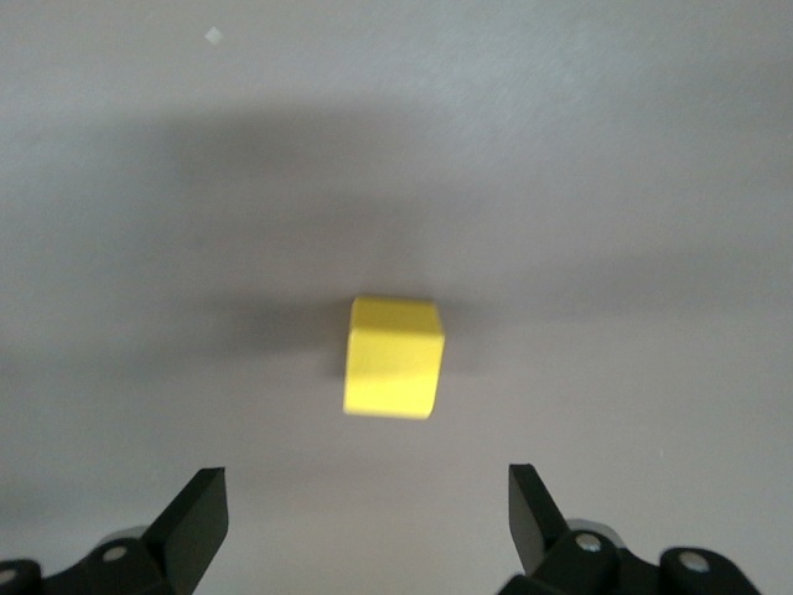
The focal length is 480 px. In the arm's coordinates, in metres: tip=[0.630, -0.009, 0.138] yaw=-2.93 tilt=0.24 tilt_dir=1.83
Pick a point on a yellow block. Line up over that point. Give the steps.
Yellow block: at (394, 346)
Going straight down, the gripper lands at: (374, 351)
Error right in the image ≈ 0.011 m
Error up in the image ≈ 0.003 m
Image right, in the arm's axes = (cos(yaw), sin(yaw)) = (cos(-2.93), sin(-2.93)) = (-0.978, -0.210)
Image up, in the arm's axes = (-sin(yaw), cos(yaw)) = (0.210, -0.978)
Move = error right × image right + error up × image up = 0.011 × (-0.978, -0.210) + 0.003 × (0.210, -0.978) = (-0.010, -0.005) m
Goal = tip + move = (0.630, -0.009) + (-0.010, -0.005) = (0.620, -0.014) m
Length of the move = √((-0.010)² + (-0.005)²) = 0.011 m
Lined up already (within 0.02 m)? 0.011 < 0.02, so yes
